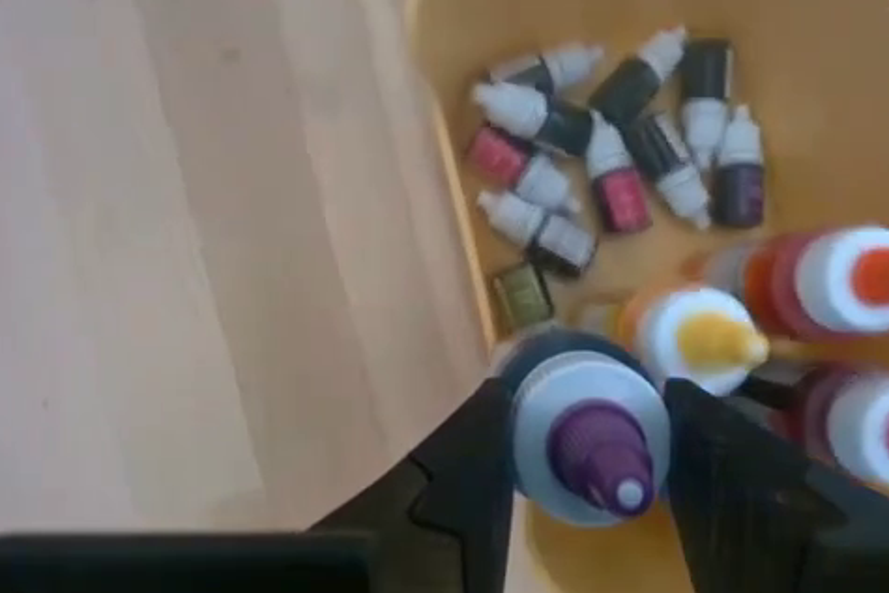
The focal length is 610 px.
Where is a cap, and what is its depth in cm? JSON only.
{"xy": [601, 462], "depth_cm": 8.3}
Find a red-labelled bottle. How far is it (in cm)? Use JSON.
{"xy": [863, 416], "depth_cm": 16.0}
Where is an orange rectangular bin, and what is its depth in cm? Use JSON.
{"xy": [816, 30], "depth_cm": 20.6}
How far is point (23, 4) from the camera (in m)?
0.226
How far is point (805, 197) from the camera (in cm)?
23.2
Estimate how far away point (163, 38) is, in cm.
23.1
